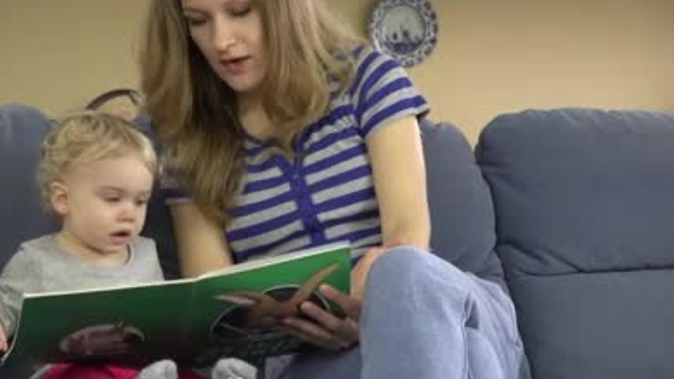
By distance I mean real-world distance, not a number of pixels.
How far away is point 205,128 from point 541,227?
2.34 ft

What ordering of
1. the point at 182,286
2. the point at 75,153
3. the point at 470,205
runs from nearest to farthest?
1. the point at 182,286
2. the point at 75,153
3. the point at 470,205

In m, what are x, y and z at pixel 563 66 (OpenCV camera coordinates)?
(0.80, -0.43, 5.62)

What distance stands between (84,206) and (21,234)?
209 mm

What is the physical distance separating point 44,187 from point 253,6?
1.32 feet

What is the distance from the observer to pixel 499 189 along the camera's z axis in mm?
2858

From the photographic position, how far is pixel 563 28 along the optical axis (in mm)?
5607

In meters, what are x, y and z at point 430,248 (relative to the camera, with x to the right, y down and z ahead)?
(0.15, 0.10, 2.65)

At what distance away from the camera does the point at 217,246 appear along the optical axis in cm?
239

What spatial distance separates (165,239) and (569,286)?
0.74 m

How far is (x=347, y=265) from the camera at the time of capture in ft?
6.66

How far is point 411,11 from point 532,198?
2579 millimetres

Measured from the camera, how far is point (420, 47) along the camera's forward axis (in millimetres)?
5370

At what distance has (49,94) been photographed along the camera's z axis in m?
4.97

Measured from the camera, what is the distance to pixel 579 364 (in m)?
2.76

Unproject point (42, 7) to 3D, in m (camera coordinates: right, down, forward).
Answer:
(-0.90, -0.56, 4.96)

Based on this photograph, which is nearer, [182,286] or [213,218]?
[182,286]

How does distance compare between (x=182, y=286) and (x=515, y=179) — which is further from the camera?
(x=515, y=179)

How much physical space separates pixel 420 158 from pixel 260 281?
1.53ft

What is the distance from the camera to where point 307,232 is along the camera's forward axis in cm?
235

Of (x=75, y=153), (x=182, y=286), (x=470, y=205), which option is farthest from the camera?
(x=470, y=205)

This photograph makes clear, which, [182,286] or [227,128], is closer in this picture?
[182,286]

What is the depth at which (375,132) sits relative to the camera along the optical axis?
233 cm
